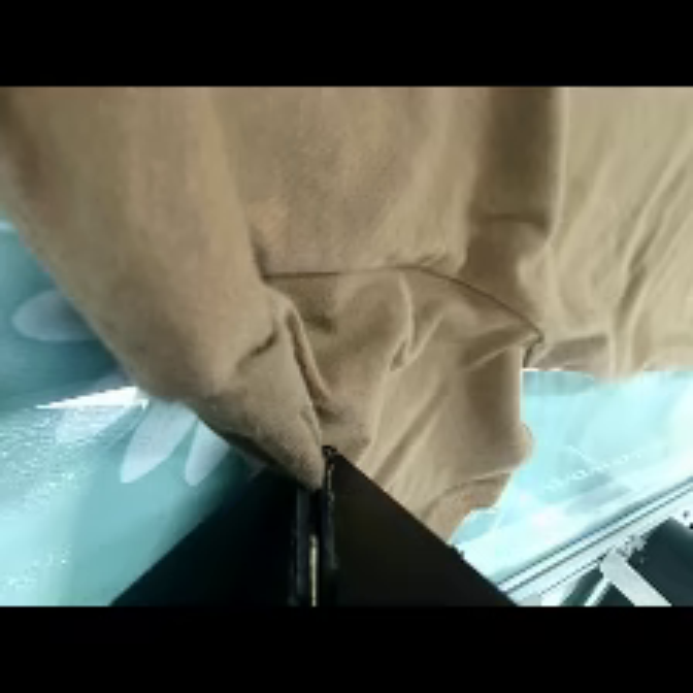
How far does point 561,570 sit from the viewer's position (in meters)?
0.50

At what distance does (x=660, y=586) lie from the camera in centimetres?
57.8

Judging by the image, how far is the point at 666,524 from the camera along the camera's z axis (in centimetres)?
61.9

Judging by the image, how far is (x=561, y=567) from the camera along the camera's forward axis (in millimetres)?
491
